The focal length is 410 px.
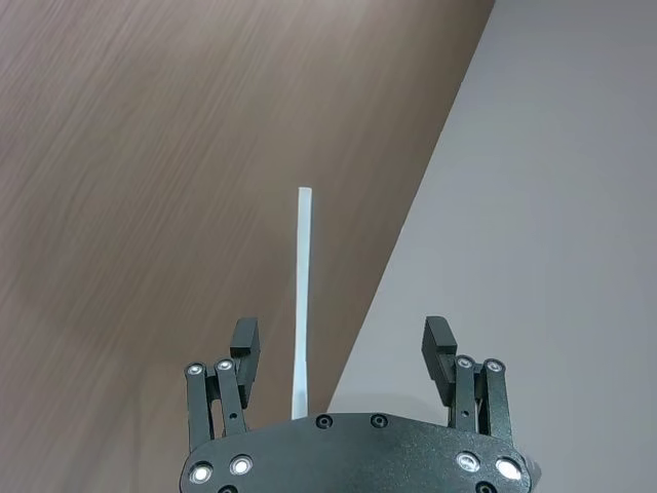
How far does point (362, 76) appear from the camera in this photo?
0.658m

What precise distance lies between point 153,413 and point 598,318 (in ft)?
2.017

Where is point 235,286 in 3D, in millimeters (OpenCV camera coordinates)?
(-128, 52, 564)

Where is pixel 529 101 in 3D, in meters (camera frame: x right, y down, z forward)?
(0.355, -0.259, 0.706)

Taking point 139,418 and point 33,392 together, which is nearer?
point 33,392

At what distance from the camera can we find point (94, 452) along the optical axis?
1.492 feet

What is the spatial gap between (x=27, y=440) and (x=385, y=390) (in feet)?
1.786

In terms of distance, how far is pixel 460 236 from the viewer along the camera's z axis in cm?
73.0

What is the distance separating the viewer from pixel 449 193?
0.765 meters

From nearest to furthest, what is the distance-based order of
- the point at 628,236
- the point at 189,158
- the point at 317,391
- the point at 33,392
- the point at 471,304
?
the point at 33,392 → the point at 189,158 → the point at 628,236 → the point at 471,304 → the point at 317,391

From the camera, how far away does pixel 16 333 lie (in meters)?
0.362

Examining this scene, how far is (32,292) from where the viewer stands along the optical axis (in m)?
0.364

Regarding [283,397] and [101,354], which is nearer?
[101,354]

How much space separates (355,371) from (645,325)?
18.83 inches

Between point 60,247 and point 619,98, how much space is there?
0.775 metres

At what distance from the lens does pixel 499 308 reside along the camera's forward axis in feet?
2.144

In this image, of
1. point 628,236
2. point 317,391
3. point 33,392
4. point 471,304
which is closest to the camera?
point 33,392

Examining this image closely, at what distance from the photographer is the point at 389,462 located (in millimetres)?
111

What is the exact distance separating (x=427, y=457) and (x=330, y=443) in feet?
0.091

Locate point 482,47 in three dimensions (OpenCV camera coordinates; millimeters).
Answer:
(309, -399, 796)

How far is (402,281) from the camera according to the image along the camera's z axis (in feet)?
2.565

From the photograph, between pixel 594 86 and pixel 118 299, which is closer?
pixel 118 299

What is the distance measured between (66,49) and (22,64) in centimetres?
3.7
